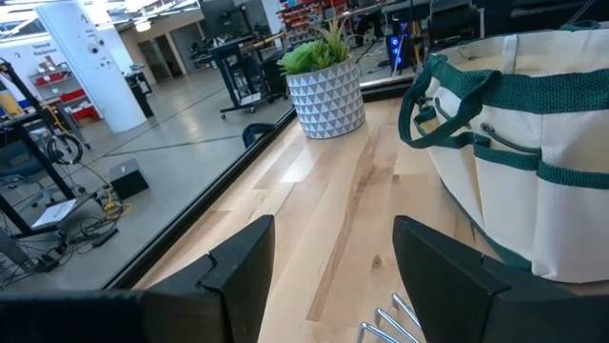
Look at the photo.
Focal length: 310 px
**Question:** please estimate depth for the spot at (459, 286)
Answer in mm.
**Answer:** 68

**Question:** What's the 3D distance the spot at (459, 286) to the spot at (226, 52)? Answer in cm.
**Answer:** 419.3

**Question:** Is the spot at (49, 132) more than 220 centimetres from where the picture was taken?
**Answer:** Yes.

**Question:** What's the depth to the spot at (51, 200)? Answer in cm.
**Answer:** 302.8

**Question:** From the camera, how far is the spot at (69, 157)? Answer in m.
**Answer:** 3.118

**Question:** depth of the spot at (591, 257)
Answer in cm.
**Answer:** 18.8

